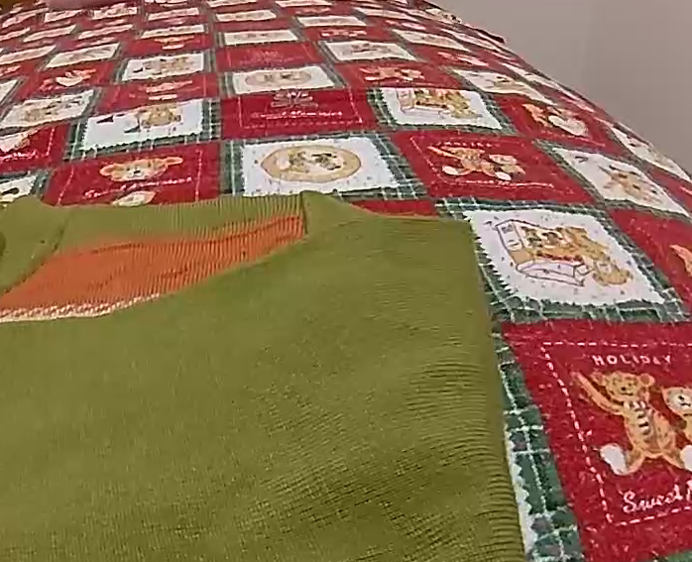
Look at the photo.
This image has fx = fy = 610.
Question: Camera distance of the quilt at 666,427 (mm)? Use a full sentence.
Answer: Relative to the camera, the quilt at 666,427 sits at a depth of 167mm.

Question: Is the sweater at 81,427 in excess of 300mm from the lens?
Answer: nope

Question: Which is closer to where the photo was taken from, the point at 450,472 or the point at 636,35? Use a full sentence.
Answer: Between the point at 636,35 and the point at 450,472, the nearer to the camera turns out to be the point at 450,472.

